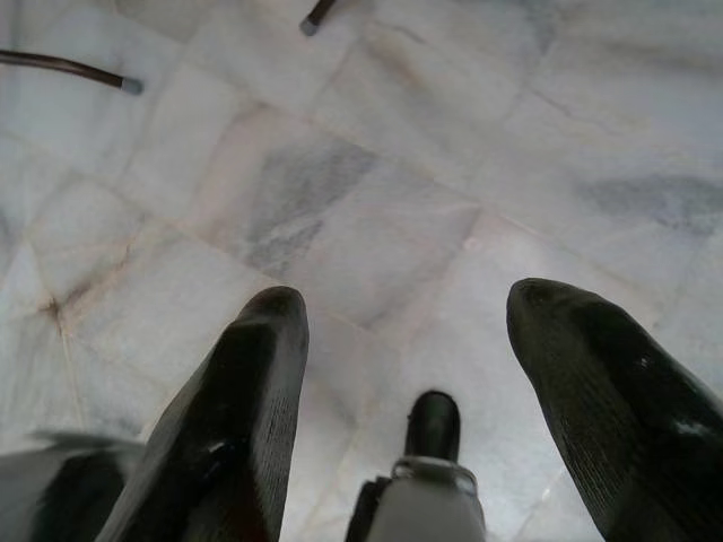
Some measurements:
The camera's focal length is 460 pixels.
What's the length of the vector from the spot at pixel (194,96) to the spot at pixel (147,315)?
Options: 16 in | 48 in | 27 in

16 in

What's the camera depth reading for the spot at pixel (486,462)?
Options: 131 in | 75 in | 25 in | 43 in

25 in

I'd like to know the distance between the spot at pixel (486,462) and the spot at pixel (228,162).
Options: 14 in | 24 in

24 in

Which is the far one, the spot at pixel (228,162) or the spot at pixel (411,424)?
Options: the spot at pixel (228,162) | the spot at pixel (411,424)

the spot at pixel (228,162)

